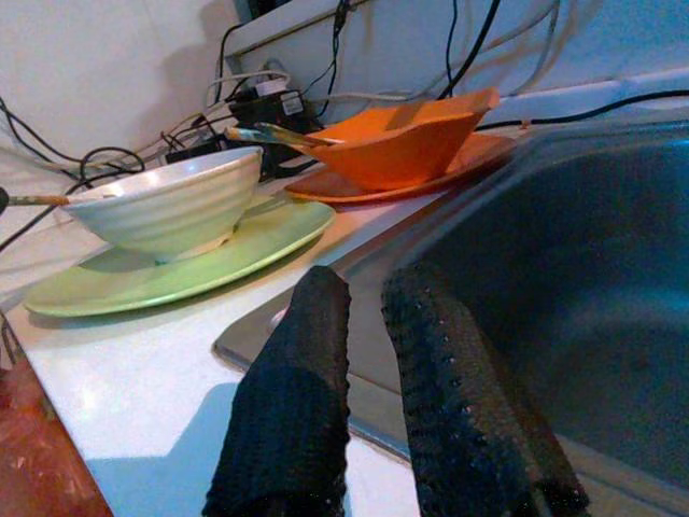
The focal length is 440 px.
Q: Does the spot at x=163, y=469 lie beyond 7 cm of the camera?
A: yep
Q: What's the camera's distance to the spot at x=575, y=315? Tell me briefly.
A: Looks like 39.9 cm.
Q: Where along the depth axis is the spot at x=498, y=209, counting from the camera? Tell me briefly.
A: Looks like 33.4 cm.
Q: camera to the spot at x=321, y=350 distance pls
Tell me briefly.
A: Estimated at 7.2 cm.
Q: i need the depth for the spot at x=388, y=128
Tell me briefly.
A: Looks like 46.3 cm.
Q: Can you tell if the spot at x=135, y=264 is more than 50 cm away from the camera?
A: nope
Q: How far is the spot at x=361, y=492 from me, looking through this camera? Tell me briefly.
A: Close to 11.8 cm.
